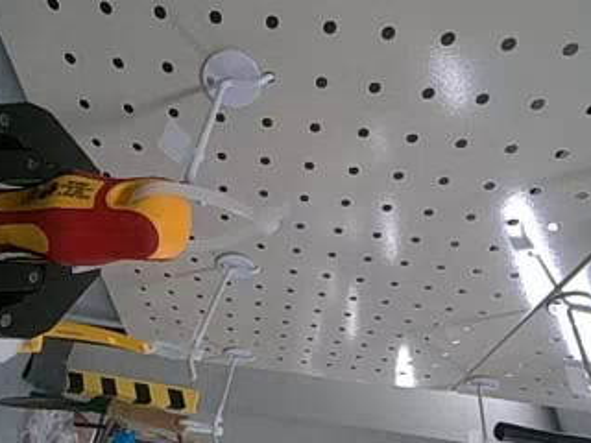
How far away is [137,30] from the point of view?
0.208 m

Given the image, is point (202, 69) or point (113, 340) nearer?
point (202, 69)

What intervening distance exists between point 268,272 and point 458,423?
1.911m

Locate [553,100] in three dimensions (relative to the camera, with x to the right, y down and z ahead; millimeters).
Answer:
(136, -64, 223)

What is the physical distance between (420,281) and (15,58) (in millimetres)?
330

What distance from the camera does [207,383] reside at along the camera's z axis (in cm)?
189.6

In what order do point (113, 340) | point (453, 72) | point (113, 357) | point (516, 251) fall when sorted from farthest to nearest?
point (113, 357) > point (516, 251) > point (113, 340) > point (453, 72)

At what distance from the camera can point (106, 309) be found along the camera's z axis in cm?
49.0

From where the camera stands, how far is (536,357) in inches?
16.72

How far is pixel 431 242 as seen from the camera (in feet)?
1.015

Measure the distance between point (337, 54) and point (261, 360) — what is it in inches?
14.91

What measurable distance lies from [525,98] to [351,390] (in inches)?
70.26

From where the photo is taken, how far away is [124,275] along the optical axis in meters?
0.375

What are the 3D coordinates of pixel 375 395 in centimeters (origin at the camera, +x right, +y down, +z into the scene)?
(35.2, 77.7, 179.6)

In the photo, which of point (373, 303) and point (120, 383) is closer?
point (373, 303)

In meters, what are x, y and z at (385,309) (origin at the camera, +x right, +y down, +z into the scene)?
(0.083, 0.082, 0.381)

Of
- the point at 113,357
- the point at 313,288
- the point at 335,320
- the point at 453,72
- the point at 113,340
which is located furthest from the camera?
the point at 113,357

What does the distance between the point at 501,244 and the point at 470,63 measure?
0.150m

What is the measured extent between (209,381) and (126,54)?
1912 mm

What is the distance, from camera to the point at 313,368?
1.600 feet

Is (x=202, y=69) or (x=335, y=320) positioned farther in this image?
(x=335, y=320)

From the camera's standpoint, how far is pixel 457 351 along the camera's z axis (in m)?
0.429

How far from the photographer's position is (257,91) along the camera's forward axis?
22.6cm
